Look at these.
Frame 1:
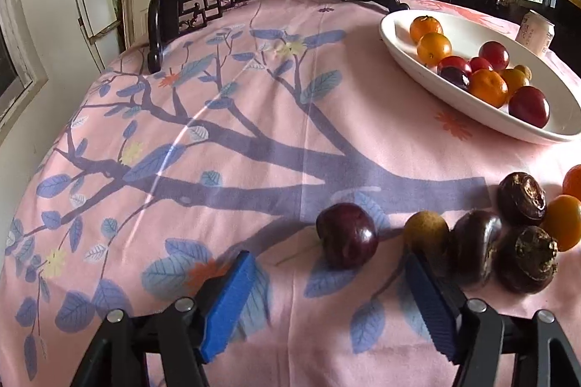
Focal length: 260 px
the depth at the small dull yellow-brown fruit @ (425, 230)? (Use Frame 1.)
4.5in

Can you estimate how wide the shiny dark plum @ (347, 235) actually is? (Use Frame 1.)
1.0in

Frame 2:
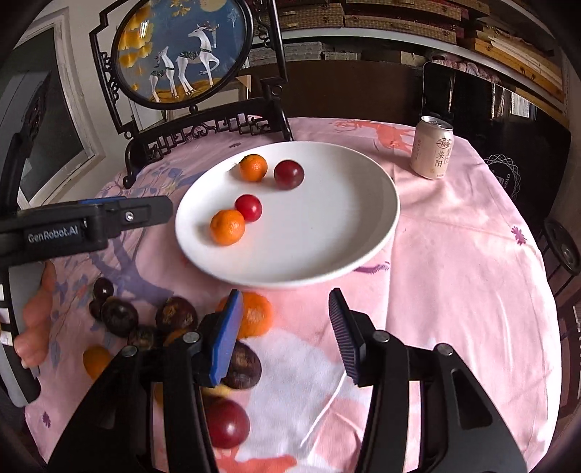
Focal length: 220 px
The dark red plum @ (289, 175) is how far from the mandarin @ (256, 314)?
6.9in

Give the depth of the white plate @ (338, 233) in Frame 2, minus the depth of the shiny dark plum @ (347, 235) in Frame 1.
4.8in

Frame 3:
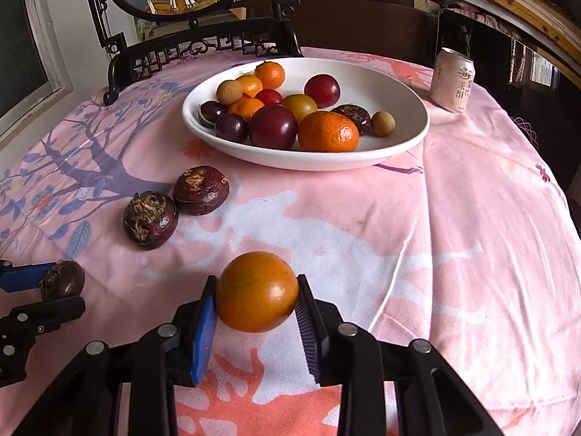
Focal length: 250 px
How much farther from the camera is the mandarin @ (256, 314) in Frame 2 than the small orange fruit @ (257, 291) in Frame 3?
2.0in

